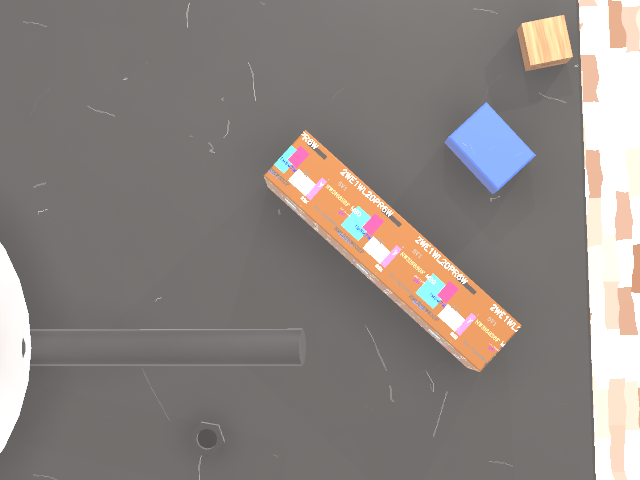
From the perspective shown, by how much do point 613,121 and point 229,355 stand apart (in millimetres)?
1028

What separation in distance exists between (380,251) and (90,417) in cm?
22.7

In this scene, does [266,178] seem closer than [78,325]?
Yes

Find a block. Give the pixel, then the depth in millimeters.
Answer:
(489, 148), 1098 millimeters

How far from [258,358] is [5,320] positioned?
0.17 meters

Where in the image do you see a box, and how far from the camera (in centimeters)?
(391, 252), 103.7 centimeters

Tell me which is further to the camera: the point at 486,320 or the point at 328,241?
the point at 328,241

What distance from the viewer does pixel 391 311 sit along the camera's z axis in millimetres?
1129

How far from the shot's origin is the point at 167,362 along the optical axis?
1072 millimetres

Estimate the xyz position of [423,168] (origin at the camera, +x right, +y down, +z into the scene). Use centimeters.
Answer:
(6.6, -4.5, 113.3)

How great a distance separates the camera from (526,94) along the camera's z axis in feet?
3.73

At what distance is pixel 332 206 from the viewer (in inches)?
40.88

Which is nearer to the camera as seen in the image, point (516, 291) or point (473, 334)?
point (473, 334)

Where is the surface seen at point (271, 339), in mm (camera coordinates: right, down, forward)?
(-29, 59, 1057)

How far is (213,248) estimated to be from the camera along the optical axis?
44.53 inches

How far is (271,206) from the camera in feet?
3.71

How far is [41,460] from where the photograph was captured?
112.5 cm

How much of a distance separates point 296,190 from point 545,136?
0.616 ft

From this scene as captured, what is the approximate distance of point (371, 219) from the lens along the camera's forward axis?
3.406 feet
